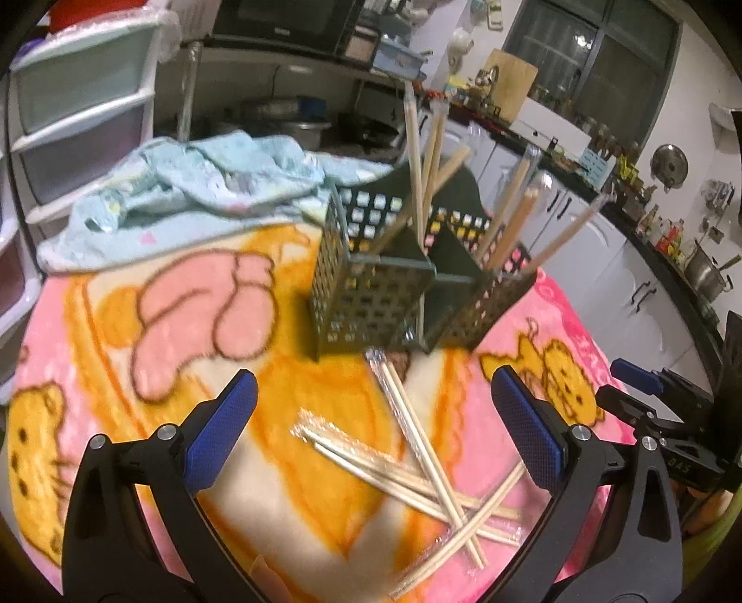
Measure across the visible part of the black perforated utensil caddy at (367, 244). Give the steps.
Actual span ≈ 13.1 cm
Edge pixels: (361, 185), (378, 346)
Apparent span = √((378 − 361)² + (346 − 185)²) = 162 px
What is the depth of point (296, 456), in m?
0.169
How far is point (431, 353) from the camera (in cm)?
27.2
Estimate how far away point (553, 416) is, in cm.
7.4
